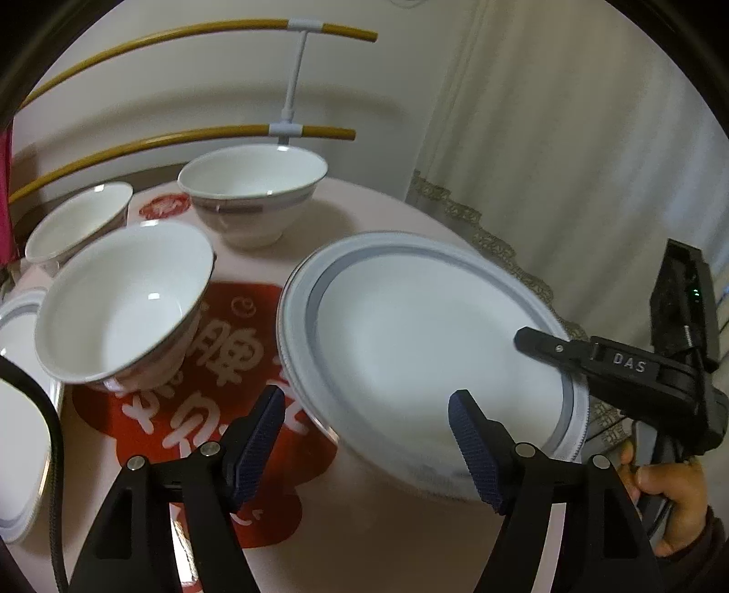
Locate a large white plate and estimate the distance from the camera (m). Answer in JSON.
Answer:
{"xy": [432, 346], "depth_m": 0.165}

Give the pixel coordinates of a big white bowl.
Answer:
(122, 300)

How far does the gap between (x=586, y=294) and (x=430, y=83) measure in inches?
52.25

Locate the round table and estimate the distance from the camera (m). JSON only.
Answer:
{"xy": [387, 214], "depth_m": 0.277}

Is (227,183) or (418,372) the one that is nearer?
(418,372)

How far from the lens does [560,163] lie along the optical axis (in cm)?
70.0

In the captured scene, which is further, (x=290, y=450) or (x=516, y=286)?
(x=516, y=286)

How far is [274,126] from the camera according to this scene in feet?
2.748

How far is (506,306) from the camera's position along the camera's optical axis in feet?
0.640

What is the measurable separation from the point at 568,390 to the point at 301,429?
0.526 feet

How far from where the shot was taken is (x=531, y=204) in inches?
33.50

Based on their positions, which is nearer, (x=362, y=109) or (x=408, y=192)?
(x=362, y=109)

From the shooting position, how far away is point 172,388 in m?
0.120

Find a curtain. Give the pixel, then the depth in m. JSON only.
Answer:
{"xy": [569, 159], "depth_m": 0.666}

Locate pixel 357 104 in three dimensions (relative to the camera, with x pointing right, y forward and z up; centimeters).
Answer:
(-7.6, 116.2, 111.4)

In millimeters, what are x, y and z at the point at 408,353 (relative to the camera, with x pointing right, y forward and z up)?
(20, 156, -17)

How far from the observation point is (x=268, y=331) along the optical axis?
158mm

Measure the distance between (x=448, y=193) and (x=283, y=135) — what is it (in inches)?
30.73

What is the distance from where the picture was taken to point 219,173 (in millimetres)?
198

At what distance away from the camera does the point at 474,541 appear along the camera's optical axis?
0.104m

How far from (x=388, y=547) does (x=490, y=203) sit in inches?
47.00

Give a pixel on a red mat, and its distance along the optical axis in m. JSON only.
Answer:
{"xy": [228, 364], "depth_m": 0.138}
